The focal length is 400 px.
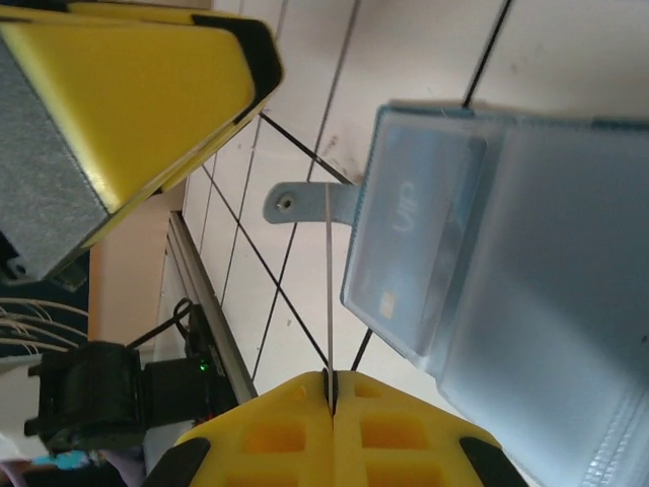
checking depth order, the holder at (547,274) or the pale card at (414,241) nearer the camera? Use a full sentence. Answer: Comparing the holder at (547,274) with the pale card at (414,241), the nearer to the camera is the holder.
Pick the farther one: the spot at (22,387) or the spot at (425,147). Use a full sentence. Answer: Looking at the spot at (22,387) and the spot at (425,147), the one further back is the spot at (22,387).
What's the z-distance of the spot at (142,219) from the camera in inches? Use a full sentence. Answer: From the lens, the spot at (142,219) is about 24.2 inches away.
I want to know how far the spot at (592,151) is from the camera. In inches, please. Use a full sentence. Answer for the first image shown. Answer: The depth of the spot at (592,151) is 4.2 inches.
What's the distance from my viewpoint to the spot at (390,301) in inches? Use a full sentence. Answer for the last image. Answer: The depth of the spot at (390,301) is 6.9 inches.
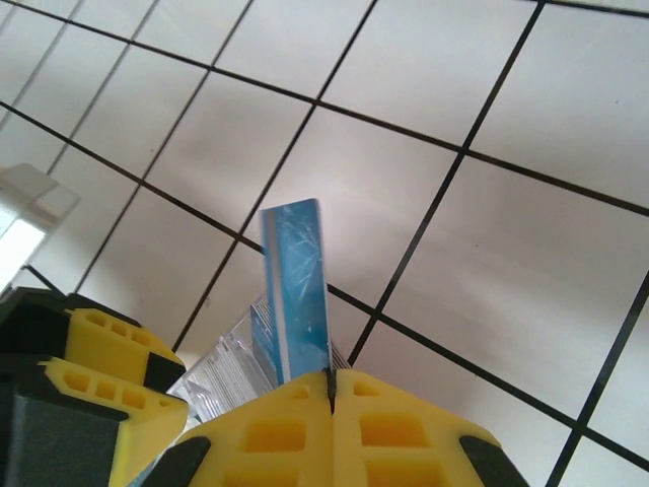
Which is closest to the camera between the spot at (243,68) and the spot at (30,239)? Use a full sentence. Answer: Of the spot at (243,68) and the spot at (30,239), nearest the camera position is the spot at (30,239).
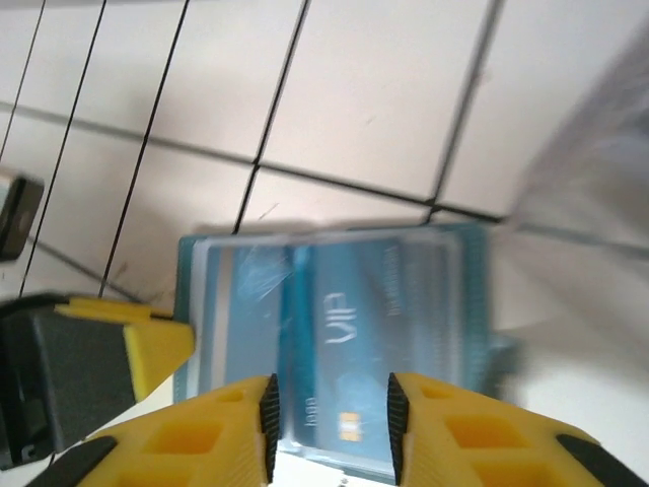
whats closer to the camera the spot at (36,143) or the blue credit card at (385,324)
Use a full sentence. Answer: Comparing the spot at (36,143) with the blue credit card at (385,324), the nearer to the camera is the blue credit card at (385,324).
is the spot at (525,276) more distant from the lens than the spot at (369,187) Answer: No.
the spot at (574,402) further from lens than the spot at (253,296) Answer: No.
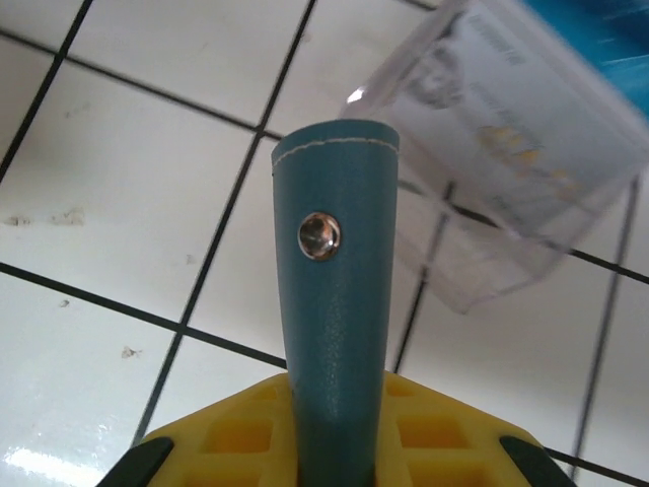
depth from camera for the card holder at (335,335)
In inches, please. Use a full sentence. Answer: Relative to the camera, the card holder at (335,335) sits at a depth of 2.2 inches.
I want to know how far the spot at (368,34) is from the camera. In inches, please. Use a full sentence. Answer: Along the camera's viewing axis, the spot at (368,34) is 8.2 inches out.
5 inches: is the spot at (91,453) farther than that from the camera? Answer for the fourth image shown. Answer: Yes.
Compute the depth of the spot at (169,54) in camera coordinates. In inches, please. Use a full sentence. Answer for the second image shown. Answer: The z-distance from the camera to the spot at (169,54) is 12.7 inches.
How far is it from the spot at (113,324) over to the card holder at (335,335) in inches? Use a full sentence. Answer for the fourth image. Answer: From the spot at (113,324) to the card holder at (335,335) it is 6.0 inches.
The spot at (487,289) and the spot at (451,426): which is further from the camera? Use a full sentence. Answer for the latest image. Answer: Given the spot at (487,289) and the spot at (451,426), the farther one from the lens is the spot at (487,289).
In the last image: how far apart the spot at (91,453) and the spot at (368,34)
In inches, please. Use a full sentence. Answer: The real-world distance between the spot at (91,453) and the spot at (368,34) is approximately 9.3 inches.
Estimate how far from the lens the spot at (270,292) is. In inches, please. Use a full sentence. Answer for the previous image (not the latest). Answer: Looking through the camera, the spot at (270,292) is about 7.3 inches away.
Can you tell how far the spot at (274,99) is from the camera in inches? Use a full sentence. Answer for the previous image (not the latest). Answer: From the lens, the spot at (274,99) is about 8.5 inches away.
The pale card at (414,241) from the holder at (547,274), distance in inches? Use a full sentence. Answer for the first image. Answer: The distance separating the pale card at (414,241) and the holder at (547,274) is roughly 2.2 inches.
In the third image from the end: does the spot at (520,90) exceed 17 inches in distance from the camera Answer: No.
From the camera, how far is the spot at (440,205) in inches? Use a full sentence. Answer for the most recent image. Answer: The camera sees the spot at (440,205) at a depth of 7.9 inches.
